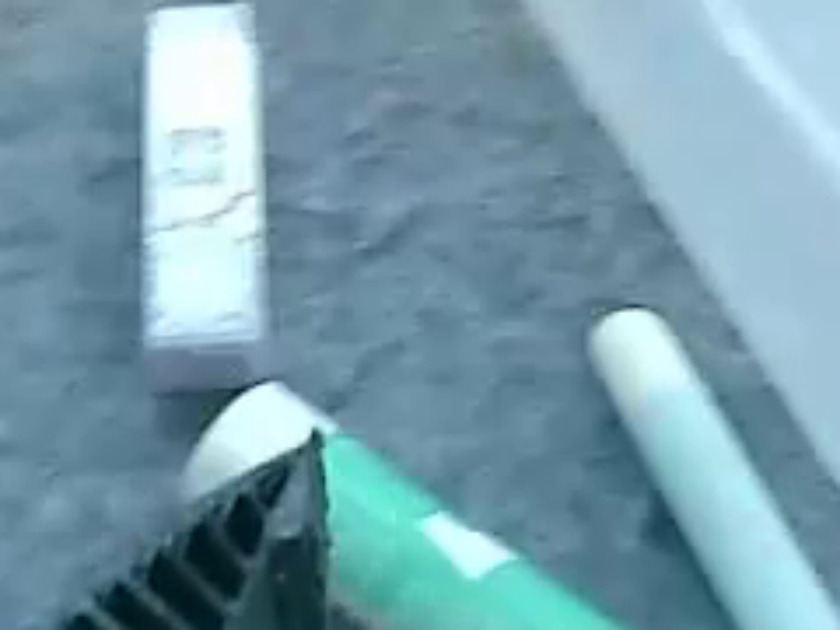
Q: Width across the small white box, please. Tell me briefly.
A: Somewhere near 1.9 centimetres.
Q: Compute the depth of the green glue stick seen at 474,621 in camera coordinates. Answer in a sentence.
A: I'd say 20.5 centimetres.
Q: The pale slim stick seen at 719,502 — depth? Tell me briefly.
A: 22.0 centimetres, roughly.
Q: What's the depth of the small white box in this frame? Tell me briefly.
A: Roughly 24.3 centimetres.
